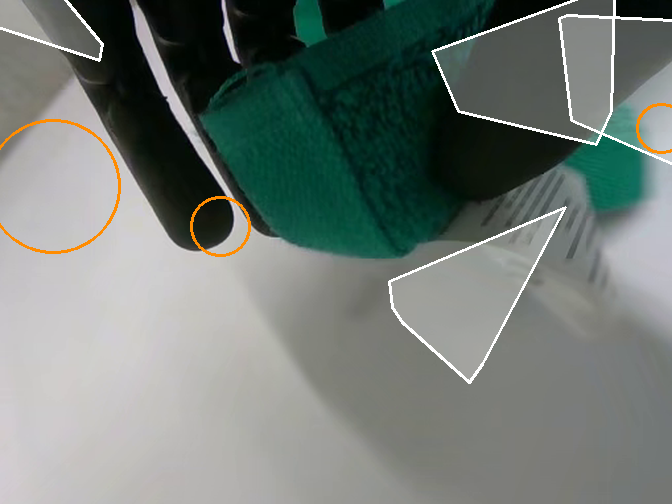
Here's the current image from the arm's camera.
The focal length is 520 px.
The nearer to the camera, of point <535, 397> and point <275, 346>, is point <535, 397>.
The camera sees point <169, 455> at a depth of 0.211 m.
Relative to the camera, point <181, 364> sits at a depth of 0.234 m.
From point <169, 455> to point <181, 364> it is 0.040 m.
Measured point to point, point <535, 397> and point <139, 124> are 0.122 m apart.
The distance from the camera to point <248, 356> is 0.211 m.
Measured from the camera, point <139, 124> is 0.114 m away.
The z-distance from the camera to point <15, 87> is 0.588 m.
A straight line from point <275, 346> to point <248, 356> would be 0.014 m long.
